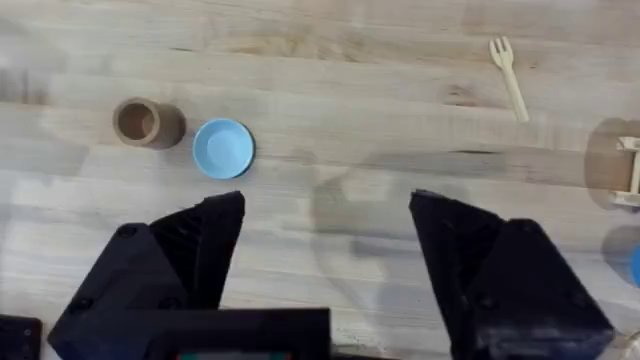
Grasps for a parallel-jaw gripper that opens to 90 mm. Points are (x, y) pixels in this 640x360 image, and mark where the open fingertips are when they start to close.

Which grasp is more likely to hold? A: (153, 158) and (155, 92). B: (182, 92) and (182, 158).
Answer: A

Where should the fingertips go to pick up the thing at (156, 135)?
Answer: [[143, 156], [158, 95]]

